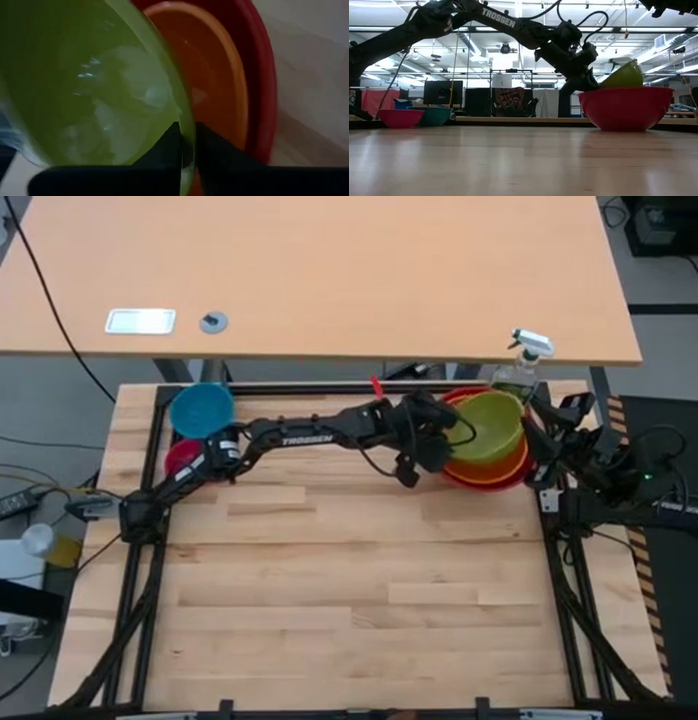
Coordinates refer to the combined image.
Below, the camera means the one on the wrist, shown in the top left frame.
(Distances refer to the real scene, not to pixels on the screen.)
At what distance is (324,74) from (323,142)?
0.194 feet

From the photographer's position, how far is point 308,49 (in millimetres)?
163

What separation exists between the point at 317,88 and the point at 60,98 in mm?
220

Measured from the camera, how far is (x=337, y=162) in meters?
0.137

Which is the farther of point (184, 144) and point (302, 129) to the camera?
point (302, 129)

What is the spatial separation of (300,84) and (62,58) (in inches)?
8.09

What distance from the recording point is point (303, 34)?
16.8 cm

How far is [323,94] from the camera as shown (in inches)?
5.90

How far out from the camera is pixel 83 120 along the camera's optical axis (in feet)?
0.476

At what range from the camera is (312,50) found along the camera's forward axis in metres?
0.161

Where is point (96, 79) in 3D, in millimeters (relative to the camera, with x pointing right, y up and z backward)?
(-64, 16, -140)

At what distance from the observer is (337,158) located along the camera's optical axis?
137mm

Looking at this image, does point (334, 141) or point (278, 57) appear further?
point (278, 57)

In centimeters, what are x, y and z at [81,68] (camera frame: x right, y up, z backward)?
(-7.5, 2.4, -13.9)

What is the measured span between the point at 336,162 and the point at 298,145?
0.087 feet

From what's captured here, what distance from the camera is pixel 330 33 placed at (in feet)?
0.510

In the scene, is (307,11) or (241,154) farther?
(307,11)
